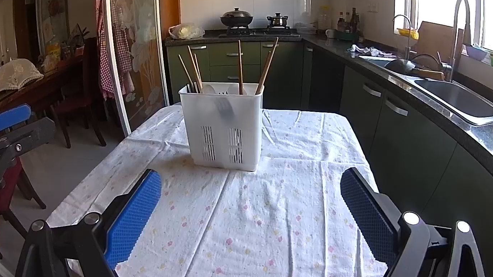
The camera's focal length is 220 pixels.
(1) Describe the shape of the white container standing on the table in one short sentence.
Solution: It is a tall, open-topped box that tapers slightly toward the bottom.
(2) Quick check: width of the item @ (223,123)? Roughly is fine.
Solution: About 0.14 m
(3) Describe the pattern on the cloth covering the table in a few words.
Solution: Small scattered floral print
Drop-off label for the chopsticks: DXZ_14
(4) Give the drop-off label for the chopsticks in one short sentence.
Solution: The drop-off label for the chopsticks is DXZ_14.
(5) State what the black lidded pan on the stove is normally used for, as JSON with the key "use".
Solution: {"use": "cooking food"}
